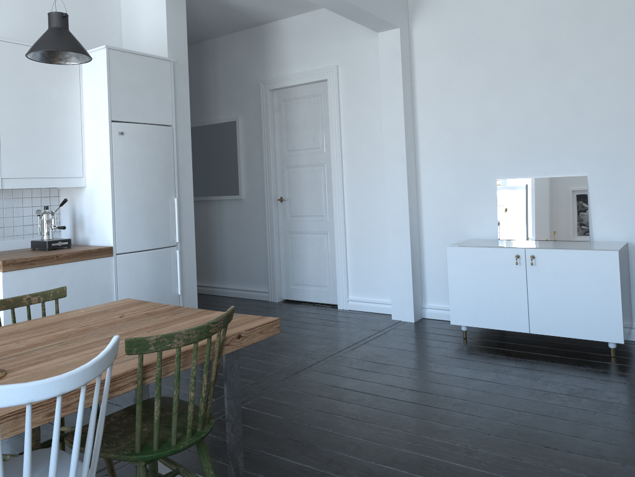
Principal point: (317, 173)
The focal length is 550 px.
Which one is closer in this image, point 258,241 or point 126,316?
point 126,316

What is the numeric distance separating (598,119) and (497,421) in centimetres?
250

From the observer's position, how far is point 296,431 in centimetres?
280

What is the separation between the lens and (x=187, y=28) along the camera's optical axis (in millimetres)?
6160

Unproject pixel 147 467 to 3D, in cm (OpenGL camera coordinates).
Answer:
(-77, -133, -247)

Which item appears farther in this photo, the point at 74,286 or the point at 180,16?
the point at 180,16

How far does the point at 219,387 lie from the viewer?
3.49 m

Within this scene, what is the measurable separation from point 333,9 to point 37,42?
2.19 m

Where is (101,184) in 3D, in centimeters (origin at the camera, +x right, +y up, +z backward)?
(-163, -9, -411)

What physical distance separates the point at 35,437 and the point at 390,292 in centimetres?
361

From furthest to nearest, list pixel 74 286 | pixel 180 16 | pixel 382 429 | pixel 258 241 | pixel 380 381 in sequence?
pixel 258 241 > pixel 180 16 > pixel 74 286 > pixel 380 381 > pixel 382 429

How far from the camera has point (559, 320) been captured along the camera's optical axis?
384cm

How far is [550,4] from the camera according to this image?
14.4 ft

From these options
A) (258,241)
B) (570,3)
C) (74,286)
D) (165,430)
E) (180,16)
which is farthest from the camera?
(258,241)

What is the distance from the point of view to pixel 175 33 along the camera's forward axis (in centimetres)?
472

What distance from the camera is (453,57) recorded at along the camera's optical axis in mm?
4860

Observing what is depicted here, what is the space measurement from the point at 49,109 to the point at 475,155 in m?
3.44

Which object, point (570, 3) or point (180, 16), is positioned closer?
point (570, 3)

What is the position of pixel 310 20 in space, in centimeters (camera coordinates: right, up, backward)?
(-8, 162, -577)

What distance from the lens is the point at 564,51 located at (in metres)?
4.33

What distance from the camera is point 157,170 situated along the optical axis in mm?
4372

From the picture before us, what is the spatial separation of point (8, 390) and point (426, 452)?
192 centimetres

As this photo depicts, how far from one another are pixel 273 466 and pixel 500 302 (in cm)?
228
